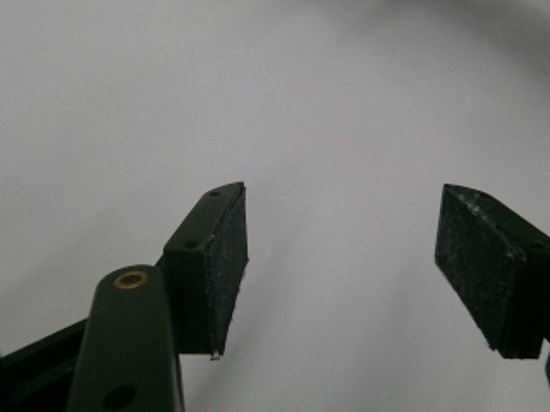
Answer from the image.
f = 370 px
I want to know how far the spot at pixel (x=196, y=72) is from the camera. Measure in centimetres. Close to 20.2 centimetres.
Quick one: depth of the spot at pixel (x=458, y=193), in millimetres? I'd say 93 millimetres.
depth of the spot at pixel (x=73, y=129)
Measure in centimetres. Looks like 17.3 centimetres.
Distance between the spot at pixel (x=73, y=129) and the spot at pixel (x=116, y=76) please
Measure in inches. I get 1.4 inches.
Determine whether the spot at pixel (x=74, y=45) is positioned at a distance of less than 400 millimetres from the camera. yep
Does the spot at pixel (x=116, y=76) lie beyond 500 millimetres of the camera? nope
